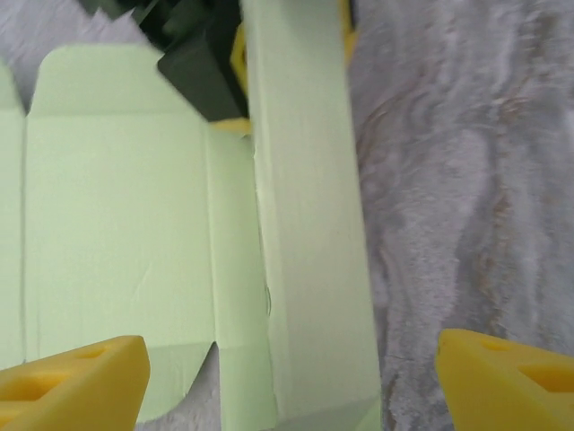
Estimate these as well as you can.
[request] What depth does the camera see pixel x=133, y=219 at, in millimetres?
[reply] 213 millimetres.
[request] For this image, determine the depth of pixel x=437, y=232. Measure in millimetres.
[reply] 249 millimetres.
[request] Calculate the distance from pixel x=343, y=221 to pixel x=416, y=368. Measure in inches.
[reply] 5.8 inches.
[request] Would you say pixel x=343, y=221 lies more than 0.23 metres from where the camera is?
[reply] No.
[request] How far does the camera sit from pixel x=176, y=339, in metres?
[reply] 0.203 metres.
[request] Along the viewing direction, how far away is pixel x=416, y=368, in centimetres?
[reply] 22.5 centimetres.
